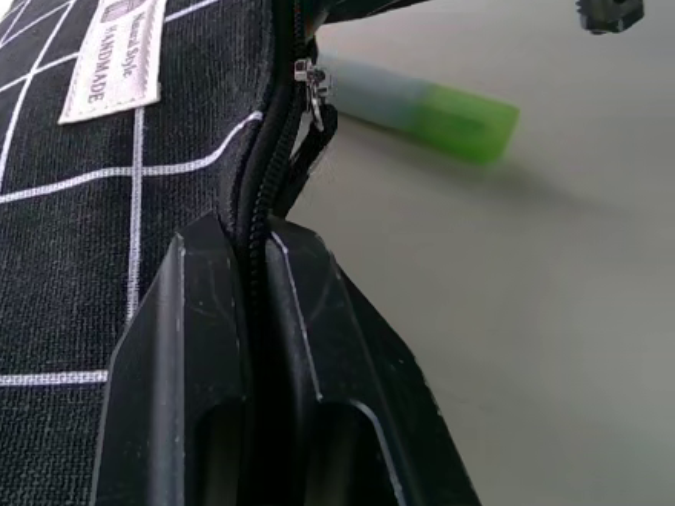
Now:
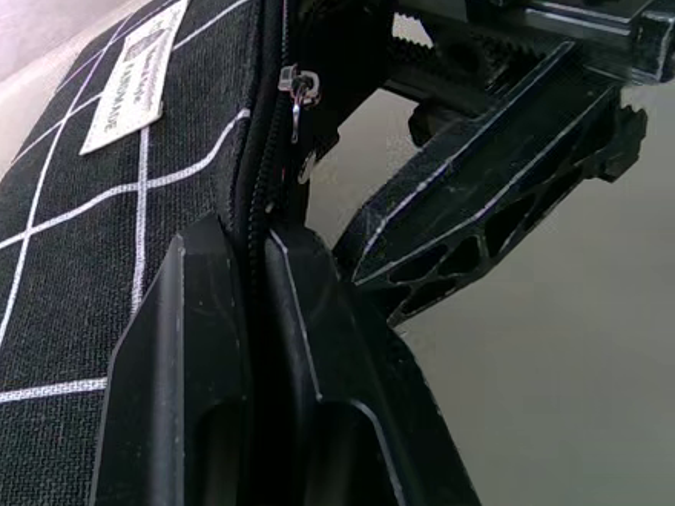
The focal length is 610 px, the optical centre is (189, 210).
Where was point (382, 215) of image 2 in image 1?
moved
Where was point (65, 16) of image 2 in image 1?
out of view
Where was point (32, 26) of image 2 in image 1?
out of view
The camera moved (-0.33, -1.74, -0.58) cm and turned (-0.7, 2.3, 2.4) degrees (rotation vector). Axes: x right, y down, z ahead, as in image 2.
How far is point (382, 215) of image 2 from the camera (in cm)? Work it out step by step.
In image 1: it moved, so can't triangulate
Depth by eye ≈ 10.2 cm
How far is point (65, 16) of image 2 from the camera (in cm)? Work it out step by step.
In image 1: out of view, so can't triangulate
Depth by eye ≈ 36.1 cm
